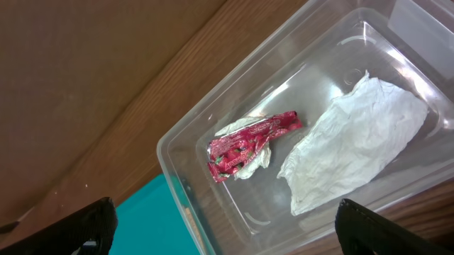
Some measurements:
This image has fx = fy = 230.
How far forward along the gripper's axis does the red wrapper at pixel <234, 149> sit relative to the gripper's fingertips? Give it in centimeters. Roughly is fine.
Along the gripper's pointing direction, the red wrapper at pixel <234, 149> lies ahead of the fingertips by 20 centimeters.
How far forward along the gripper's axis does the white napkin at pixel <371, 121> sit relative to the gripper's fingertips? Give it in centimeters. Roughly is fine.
Along the gripper's pointing direction, the white napkin at pixel <371, 121> lies ahead of the fingertips by 17 centimeters.
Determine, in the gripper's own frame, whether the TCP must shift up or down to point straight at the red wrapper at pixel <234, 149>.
In gripper coordinates, pointing straight at the red wrapper at pixel <234, 149> requires the gripper to move down.
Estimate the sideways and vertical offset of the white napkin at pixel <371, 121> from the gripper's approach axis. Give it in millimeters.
Aligning the claw with the white napkin at pixel <371, 121> in gripper coordinates takes 167 millimeters right and 32 millimeters down.
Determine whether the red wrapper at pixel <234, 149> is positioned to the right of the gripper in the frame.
yes
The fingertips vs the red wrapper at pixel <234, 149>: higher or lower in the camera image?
The fingertips are lower in the camera image.
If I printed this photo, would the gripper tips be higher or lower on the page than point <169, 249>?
The gripper tips are higher in the photo.
